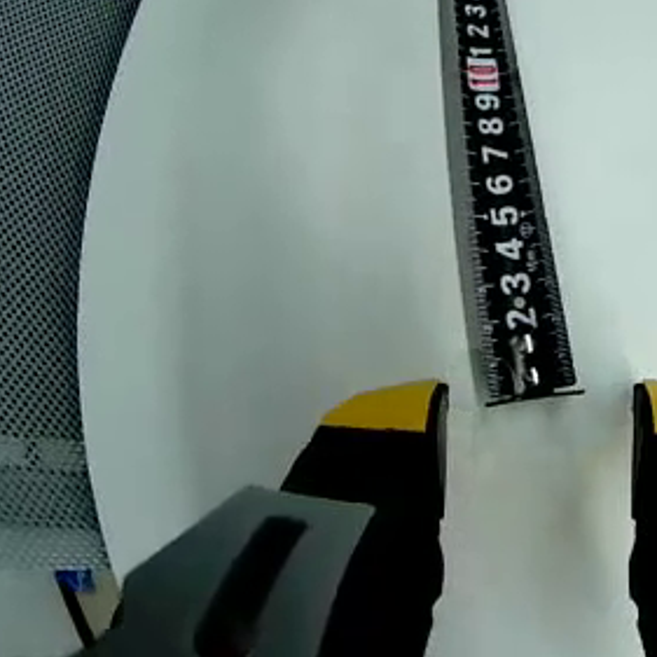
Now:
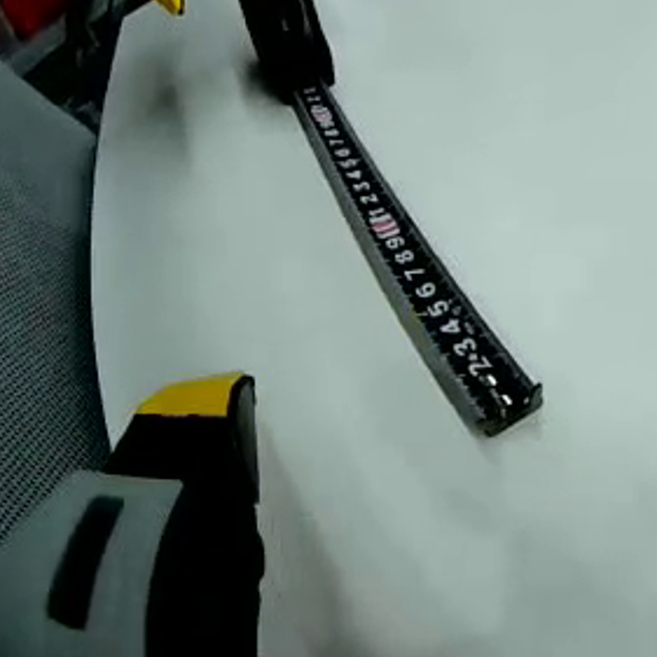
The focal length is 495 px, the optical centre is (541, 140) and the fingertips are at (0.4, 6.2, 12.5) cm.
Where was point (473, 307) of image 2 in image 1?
[548, 234]
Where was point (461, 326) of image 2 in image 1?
[523, 253]
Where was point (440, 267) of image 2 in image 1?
[530, 161]
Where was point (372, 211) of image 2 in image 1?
[475, 49]
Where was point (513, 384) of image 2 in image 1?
[550, 363]
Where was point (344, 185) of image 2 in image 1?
[454, 2]
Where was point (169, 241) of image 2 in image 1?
[242, 2]
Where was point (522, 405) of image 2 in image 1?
[548, 390]
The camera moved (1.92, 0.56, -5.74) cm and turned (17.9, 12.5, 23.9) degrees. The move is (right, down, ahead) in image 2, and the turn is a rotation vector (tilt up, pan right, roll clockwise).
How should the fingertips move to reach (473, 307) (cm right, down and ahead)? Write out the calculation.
Same point in image 1: (548, 234)
Lens distortion: small
Without the rotation = (548, 234) rotated by (-17.9, -12.5, -23.9) degrees = (513, 420)
Disparity in y = 420 − 307 = 113 px
Pixels from centre = 420 − 140 = 280 px
Depth = (focal length × move down − pixels from centre × move ahead) / disparity = (495 × 0.56 − 280 × (-5.74)) / 113 = (277.2 − (-1607.2)) / 113 = 1884.4 / 113 = 16.7 cm
Right of the camera ≈ -2.4 cm
Down from the camera ≈ 5.9 cm
Offset = (right, down, depth) − fingertips = (-2.4, 5.9, 16.7) − (0.4, 6.2, 12.5) = (-2.8, -0.3, 4.2) cm
Between the fingers? no
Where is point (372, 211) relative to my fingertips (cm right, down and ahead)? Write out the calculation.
Same point in image 1: (475, 49)
Lens distortion: too large to triangulate
Estimated depth ≈ 21.5 cm
Right of the camera ≈ -7.7 cm
Down from the camera ≈ 3.3 cm
Offset = (right, down, depth) − fingertips = (-7.7, 3.3, 21.5) − (0.4, 6.2, 12.5) = (-8.1, -2.9, 9.0) cm
Between the fingers? no
